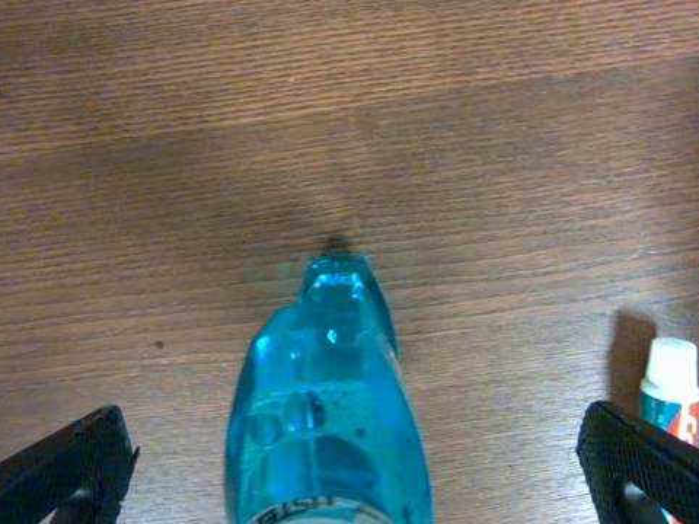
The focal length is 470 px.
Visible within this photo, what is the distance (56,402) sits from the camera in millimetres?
222

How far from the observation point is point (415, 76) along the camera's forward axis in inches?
7.90

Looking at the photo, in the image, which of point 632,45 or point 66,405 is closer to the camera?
point 632,45

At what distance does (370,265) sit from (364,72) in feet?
0.27

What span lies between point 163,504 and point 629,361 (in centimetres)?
22.9

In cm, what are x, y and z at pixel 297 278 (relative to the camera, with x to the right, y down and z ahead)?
(-2.3, 0.7, 21.2)

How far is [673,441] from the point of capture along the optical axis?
2.85 inches

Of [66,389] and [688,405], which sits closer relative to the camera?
[688,405]

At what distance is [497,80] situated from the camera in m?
0.20

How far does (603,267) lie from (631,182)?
0.127 ft

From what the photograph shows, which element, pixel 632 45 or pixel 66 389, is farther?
pixel 66 389

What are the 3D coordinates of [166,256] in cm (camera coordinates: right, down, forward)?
(-8.1, -0.2, 21.2)

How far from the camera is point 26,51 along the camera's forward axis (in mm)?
204

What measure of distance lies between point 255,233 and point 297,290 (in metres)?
0.03

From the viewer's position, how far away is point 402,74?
201 millimetres

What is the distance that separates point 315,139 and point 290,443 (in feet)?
0.49

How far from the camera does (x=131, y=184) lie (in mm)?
209

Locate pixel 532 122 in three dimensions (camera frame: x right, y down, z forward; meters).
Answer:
(0.079, -0.060, 0.201)

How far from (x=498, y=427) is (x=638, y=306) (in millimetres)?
84

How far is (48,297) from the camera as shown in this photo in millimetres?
216

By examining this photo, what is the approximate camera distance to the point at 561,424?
217 millimetres
